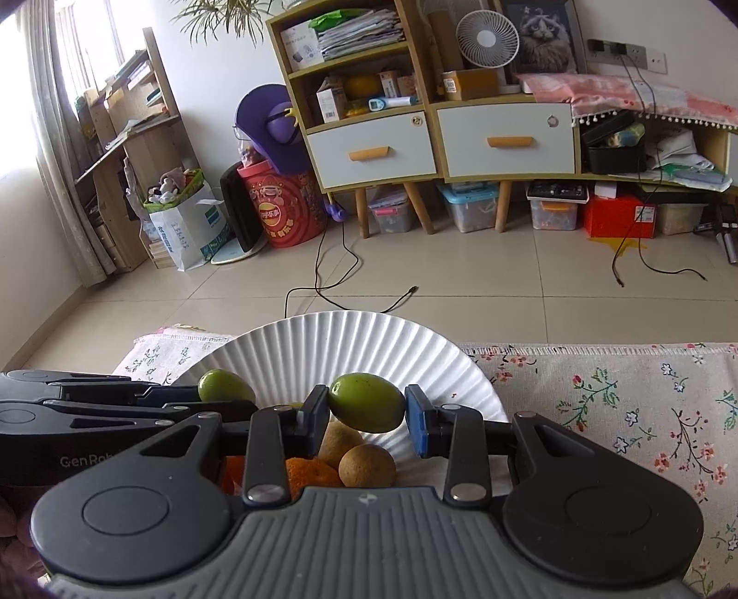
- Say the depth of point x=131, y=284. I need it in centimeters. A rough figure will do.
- around 150 cm
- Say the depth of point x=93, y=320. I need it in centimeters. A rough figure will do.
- around 130 cm
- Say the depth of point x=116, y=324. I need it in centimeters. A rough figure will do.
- around 117 cm
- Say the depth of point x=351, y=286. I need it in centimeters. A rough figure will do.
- around 90 cm
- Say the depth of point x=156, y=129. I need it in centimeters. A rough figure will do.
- around 118 cm
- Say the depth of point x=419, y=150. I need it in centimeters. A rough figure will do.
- around 82 cm
